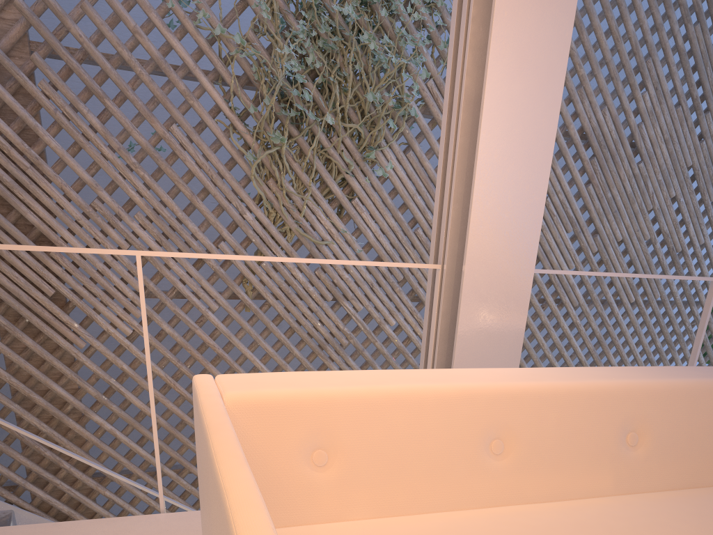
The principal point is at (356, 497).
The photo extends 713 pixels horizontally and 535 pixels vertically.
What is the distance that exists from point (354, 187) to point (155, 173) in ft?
2.63

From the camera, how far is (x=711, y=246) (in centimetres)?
338

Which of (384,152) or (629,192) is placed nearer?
(384,152)

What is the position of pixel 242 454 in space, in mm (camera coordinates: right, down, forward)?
(-93, -35, 467)

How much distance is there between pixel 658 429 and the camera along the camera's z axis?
0.83 metres

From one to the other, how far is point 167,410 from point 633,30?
2.78 meters

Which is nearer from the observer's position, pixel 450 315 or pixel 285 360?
pixel 450 315

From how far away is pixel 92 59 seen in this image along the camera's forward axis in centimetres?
201

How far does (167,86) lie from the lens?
82.0 inches

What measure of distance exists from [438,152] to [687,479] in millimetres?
2236

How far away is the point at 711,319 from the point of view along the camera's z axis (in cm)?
361

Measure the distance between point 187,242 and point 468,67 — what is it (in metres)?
1.55

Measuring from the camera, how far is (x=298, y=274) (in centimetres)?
247

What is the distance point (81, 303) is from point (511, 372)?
1937 mm

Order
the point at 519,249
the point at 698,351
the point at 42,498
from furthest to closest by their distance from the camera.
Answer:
the point at 42,498
the point at 698,351
the point at 519,249

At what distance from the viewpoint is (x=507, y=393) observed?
29.7 inches

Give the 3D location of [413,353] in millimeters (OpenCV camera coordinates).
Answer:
(289, -735, 2916)

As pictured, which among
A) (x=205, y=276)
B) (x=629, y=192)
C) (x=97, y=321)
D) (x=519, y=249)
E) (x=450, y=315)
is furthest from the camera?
(x=205, y=276)

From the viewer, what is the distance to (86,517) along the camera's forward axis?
2.59 metres

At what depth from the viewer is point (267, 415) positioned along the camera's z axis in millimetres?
662

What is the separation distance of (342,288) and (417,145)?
2.21 feet

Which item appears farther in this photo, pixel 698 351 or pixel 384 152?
pixel 384 152

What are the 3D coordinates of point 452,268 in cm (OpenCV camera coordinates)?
(19, -45, 113)
